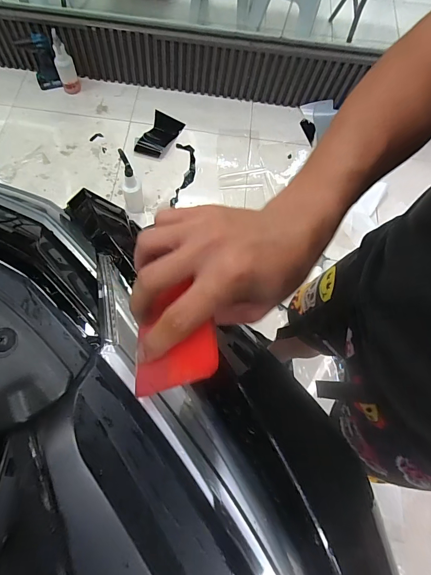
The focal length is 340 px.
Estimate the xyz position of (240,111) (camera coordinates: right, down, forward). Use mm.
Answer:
(123, -908, 1660)

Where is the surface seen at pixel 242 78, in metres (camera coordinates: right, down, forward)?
(0.128, -1.001, 1.533)

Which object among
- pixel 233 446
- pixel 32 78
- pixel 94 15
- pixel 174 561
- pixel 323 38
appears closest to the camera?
pixel 174 561

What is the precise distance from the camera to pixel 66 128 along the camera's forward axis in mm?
1517

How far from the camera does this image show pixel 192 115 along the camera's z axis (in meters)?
1.64

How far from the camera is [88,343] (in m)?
0.27

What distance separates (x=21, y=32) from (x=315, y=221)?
187.0cm

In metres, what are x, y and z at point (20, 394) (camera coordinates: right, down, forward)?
(-0.134, 0.072, 0.230)

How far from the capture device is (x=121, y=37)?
142.7 cm

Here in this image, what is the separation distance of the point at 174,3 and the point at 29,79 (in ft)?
3.13

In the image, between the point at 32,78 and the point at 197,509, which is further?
the point at 32,78

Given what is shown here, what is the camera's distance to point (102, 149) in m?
1.52

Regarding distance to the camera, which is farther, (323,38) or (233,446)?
(323,38)

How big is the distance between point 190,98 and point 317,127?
2.154ft

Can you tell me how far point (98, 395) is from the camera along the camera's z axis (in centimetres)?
24.8

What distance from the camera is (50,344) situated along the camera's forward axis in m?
0.26

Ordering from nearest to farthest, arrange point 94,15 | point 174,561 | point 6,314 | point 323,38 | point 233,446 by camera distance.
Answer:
1. point 174,561
2. point 6,314
3. point 233,446
4. point 94,15
5. point 323,38

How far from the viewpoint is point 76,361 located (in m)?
0.26

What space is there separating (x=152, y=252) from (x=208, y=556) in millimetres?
192

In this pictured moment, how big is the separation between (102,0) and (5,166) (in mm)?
1304

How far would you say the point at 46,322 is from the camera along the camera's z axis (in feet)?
0.87

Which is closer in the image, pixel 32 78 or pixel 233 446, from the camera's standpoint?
pixel 233 446

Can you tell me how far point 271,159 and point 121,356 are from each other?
1517 mm
